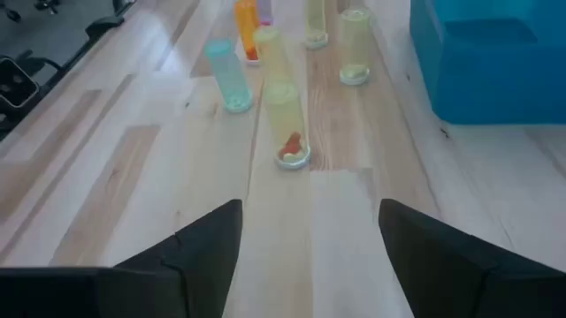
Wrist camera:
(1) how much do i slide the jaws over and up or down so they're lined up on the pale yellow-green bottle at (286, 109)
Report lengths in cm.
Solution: Left: 1.0 cm, then up: 1.6 cm.
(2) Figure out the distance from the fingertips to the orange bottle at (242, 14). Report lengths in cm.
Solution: Around 24.0 cm.
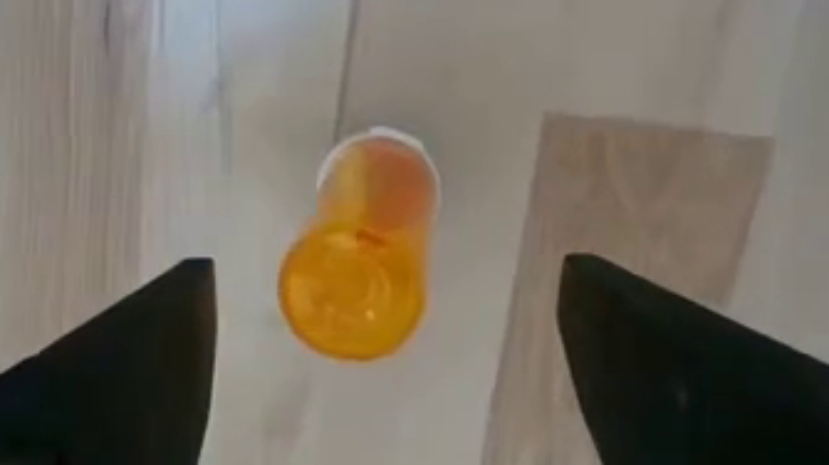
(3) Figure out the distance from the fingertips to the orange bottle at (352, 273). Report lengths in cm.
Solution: Around 1.0 cm.
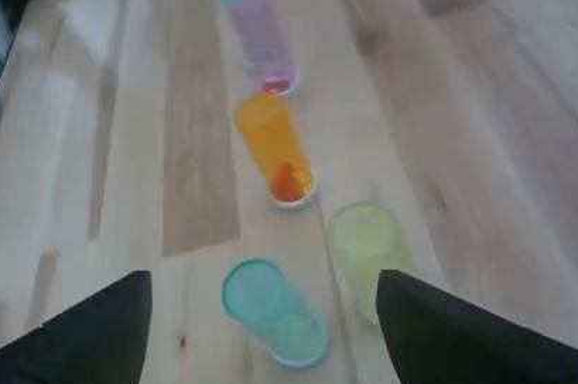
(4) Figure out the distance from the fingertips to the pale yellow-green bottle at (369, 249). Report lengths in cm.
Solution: Around 5.1 cm.
